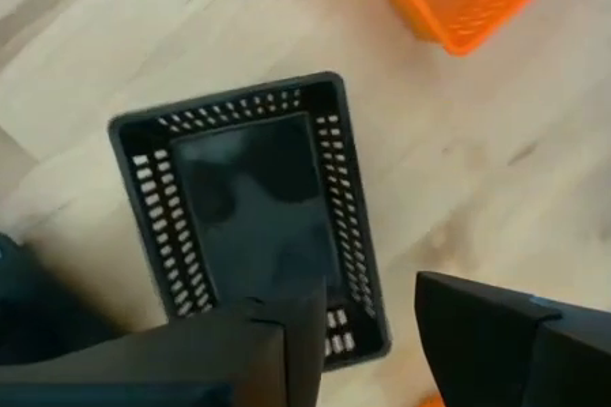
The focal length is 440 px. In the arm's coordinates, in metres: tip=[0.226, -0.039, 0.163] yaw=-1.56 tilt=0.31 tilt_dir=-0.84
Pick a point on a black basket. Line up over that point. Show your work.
Black basket: at (253, 144)
Going straight down, the gripper lands at: (277, 211)
Error right in the picture ≈ -0.015 m
Error up in the picture ≈ 0.040 m
Picture right, in the arm's axes = (cos(yaw), sin(yaw)) = (cos(-1.56), sin(-1.56)) = (0.011, -1.000)
Picture up, in the arm's axes = (-sin(yaw), cos(yaw)) = (1.000, 0.011)
Move = error right * picture right + error up * picture up = -0.015 * (0.011, -1.000) + 0.040 * (1.000, 0.011) = (0.040, 0.015) m
Goal = tip + move = (0.226, -0.039) + (0.040, 0.015) = (0.266, -0.024) m
Length of the move = sqrt(0.040^2 + 0.015^2) = 0.043 m
Lined up already (within 0.02 m)? 0.043 >= 0.02, so no
